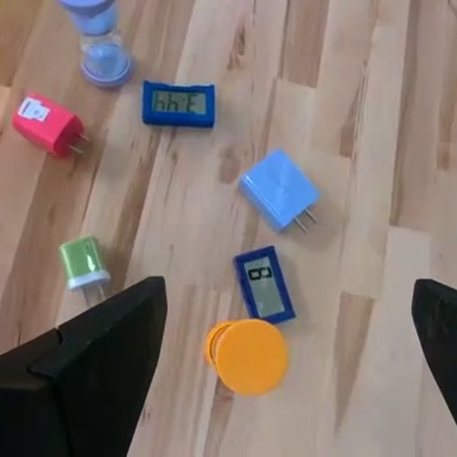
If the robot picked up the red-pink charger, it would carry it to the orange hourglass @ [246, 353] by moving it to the right in the frame.
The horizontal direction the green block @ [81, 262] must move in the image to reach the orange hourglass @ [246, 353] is right.
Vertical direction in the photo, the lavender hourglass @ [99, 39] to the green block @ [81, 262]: down.
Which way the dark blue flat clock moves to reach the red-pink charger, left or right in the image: left.
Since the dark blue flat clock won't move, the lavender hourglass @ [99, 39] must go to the right in the image to meet it.
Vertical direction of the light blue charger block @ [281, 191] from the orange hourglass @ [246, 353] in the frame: up
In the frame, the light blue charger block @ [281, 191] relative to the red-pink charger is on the right.
